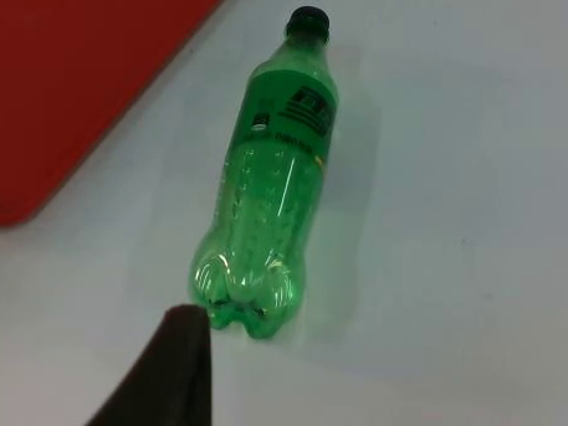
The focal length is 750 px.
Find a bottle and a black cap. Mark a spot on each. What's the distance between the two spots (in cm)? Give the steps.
Bottle: at (247, 267), depth ≈ 40.1 cm
Black cap: at (308, 19), depth ≈ 53.0 cm
Offset in the image plane ≈ 16.0 cm
Depth offset = 53.0 - 40.1 = 12.9 cm
Distance = sqrt(offset in the image plane^2 + depth offset^2) = sqrt(16.0^2 + 12.9^2) = 20.6 cm
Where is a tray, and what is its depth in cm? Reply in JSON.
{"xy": [4, 46], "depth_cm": 58.3}
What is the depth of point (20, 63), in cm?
56.9
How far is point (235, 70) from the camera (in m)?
0.561
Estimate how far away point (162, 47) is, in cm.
57.3
